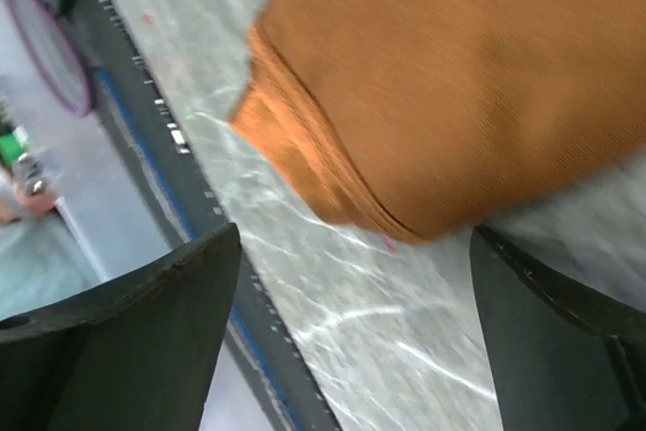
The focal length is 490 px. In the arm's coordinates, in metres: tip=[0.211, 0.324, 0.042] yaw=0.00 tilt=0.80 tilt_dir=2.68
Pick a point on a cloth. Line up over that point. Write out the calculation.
Cloth: pixel (468, 46)
Spot straight below the gripper: (359, 233)
Error right in the picture ≈ 0.031 m
Error up in the picture ≈ 0.064 m
Picture right, in the arm's axes = (cos(yaw), sin(yaw)) = (cos(0.00), sin(0.00)) = (1.000, 0.000)
Picture up, in the arm's axes = (-sin(yaw), cos(yaw)) = (0.000, 1.000)
Move = error right * picture right + error up * picture up = 0.031 * (1.000, 0.000) + 0.064 * (0.000, 1.000) = (0.031, 0.064) m
Goal = tip + move = (0.211, 0.324) + (0.031, 0.064) = (0.242, 0.388) m
Length of the move = sqrt(0.031^2 + 0.064^2) = 0.071 m
Lined up before the move (within 0.02 m)? 0.071 >= 0.02, so no
